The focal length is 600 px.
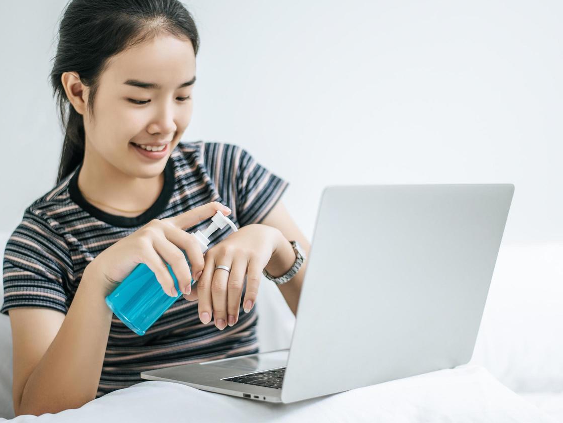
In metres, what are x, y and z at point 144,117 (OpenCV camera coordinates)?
(-0.20, -0.14, 0.89)

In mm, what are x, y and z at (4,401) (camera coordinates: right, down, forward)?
(-474, 324, 1024)

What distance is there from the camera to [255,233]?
77 cm

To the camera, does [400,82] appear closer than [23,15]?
No

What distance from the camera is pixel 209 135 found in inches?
66.1

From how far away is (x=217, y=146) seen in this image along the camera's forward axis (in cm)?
116

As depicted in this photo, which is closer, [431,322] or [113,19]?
[431,322]

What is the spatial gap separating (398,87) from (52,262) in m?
1.15

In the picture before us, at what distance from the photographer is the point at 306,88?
1717 millimetres

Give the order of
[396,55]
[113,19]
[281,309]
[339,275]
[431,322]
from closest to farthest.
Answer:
[339,275]
[431,322]
[113,19]
[281,309]
[396,55]

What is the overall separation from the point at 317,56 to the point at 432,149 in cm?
43

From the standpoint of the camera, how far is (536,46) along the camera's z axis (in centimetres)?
173

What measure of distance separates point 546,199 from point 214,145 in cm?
113

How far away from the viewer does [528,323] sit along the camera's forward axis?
53.3 inches

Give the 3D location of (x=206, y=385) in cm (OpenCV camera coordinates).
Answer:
(-9, 20, 70)

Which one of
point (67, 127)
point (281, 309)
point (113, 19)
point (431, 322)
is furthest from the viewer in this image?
point (281, 309)

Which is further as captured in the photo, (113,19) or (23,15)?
(23,15)

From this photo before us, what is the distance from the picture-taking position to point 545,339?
132 centimetres

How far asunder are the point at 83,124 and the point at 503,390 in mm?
829

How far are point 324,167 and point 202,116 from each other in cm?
38

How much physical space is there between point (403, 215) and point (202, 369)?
1.25 ft

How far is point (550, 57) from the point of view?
173cm

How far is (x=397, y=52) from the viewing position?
5.68ft
